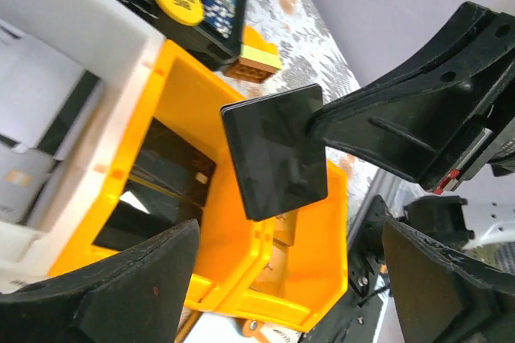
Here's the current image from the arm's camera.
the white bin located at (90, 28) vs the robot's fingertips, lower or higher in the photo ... higher
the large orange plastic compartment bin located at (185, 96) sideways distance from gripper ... left by 9.6 cm
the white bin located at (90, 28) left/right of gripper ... left
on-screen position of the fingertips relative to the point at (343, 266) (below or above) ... above
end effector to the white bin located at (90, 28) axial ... 16.4 cm
